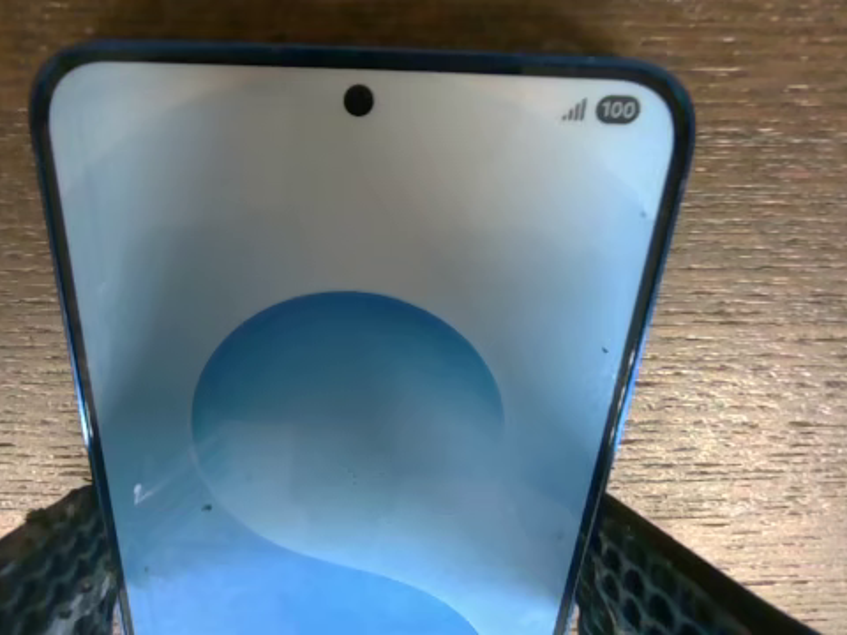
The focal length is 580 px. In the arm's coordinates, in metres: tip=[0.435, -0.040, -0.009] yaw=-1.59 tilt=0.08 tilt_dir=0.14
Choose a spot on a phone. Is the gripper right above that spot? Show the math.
Phone: at (362, 226)
Going straight down, the gripper lands at: (351, 521)
Offset right in the image ≈ 0.001 m
Offset up in the image ≈ 0.052 m
Image right, in the arm's axes = (cos(yaw), sin(yaw)) = (cos(-1.59), sin(-1.59)) = (-0.019, -1.000)
Image up, in the arm's axes = (-sin(yaw), cos(yaw)) = (1.000, -0.019)
Move = offset right · image right + offset up · image up = 0.001 · (-0.019, -1.000) + 0.052 · (1.000, -0.019) = (0.052, -0.002) m
New position = tip + move = (0.435, -0.040) + (0.052, -0.002) = (0.487, -0.042) m
Length of the move = √(0.052² + (-0.002)²) = 0.052 m
Lined up (within 0.02 m)? 0.052 ≥ 0.02, so no
